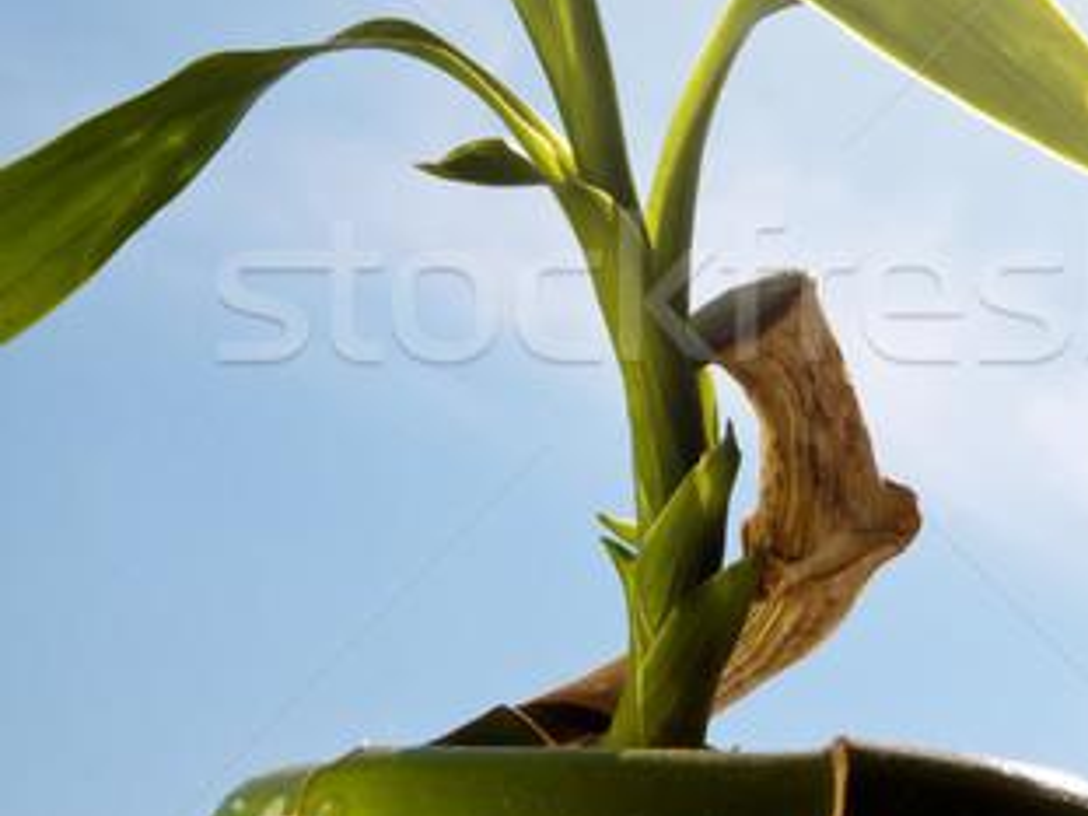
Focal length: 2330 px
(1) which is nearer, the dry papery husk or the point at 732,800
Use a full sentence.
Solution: Of the dry papery husk and the point at 732,800, nearest the camera position is the point at 732,800.
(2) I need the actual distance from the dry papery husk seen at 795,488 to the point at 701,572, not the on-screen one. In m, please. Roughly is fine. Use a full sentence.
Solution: The dry papery husk seen at 795,488 and the point at 701,572 sit about 0.02 m from each other.
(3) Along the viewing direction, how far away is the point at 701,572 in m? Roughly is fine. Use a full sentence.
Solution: The range from the camera to the point at 701,572 is 0.19 m.
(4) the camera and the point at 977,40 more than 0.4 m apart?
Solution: No.
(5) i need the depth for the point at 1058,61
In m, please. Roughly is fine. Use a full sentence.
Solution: The distance between the lens and the point at 1058,61 is 0.18 m.
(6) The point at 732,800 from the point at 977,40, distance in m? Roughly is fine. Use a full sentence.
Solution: The Euclidean distance from the point at 732,800 to the point at 977,40 measures 0.06 m.
